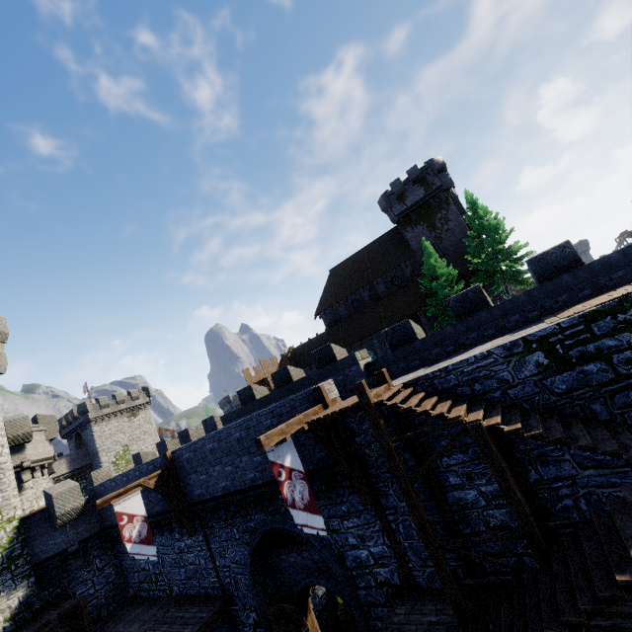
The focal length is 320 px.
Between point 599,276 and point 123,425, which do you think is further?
point 123,425

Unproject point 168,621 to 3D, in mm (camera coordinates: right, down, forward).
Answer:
(-6818, 14115, 14594)

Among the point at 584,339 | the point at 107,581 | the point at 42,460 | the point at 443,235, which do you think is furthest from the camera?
the point at 443,235

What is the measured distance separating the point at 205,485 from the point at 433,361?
37.7 ft

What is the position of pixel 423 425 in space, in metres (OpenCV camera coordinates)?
(3.26, 3.32, 9.62)

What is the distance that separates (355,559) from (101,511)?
1749 cm

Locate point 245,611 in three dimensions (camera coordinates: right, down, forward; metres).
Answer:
(-3.15, 13.19, 14.09)

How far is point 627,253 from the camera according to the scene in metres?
9.62

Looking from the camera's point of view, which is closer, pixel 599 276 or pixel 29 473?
pixel 599 276

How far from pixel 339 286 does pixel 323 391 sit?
108 ft

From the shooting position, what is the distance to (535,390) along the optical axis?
26.6 ft

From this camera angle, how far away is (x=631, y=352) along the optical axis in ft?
23.4

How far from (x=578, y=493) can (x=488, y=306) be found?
6264mm

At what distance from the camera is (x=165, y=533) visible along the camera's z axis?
55.9 ft

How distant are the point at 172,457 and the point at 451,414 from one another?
13.9 metres

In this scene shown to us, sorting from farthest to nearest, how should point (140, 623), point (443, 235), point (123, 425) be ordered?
point (123, 425) → point (443, 235) → point (140, 623)

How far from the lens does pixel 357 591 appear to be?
11078mm

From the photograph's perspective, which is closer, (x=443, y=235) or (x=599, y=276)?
(x=599, y=276)

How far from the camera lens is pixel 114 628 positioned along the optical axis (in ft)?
53.4

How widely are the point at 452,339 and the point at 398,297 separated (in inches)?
950

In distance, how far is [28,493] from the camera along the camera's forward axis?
22.2 m

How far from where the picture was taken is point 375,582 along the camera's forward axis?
10.7 m

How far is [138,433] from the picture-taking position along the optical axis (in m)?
54.9
